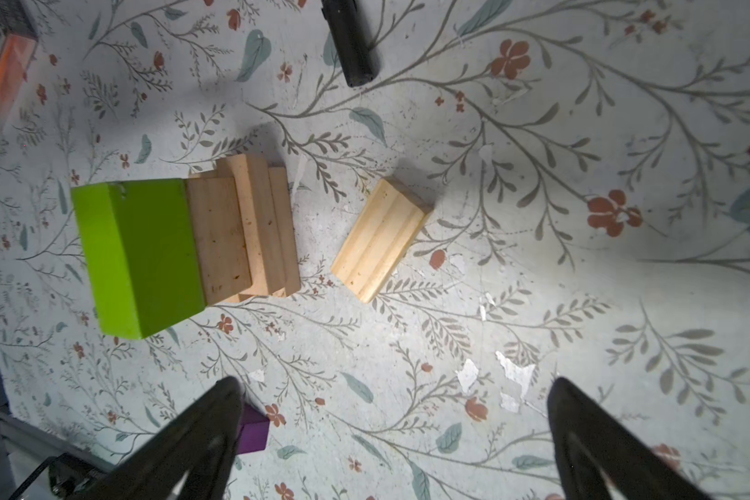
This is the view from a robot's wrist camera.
Operator: To bring the camera into contact with one of the purple block at pixel (254, 424) or the green block at pixel (132, 217), which needs more travel?
Robot: the purple block
Operator: When swapping the plain wooden block at pixel (391, 220) and the purple block at pixel (254, 424), which object travels toward the left of the frame: the plain wooden block at pixel (391, 220) or the purple block at pixel (254, 424)?
Robot: the plain wooden block
Operator: If the plain wooden block at pixel (391, 220) and the purple block at pixel (254, 424) swapped places, on which side of the purple block at pixel (254, 424) would the plain wooden block at pixel (391, 220) then be in the image, left or right?
Robot: left
Operator: Rotating the image by a full turn, which half holds the green block at pixel (132, 217), right or left?
Robot: left
Operator: If this photo were cropped to just its left half, would most of the green block at pixel (132, 217) survive the crop?
Robot: yes
Operator: Towing the purple block at pixel (254, 424) and the plain wooden block at pixel (391, 220) away from the lens together, is the plain wooden block at pixel (391, 220) the trailing one?
Robot: yes
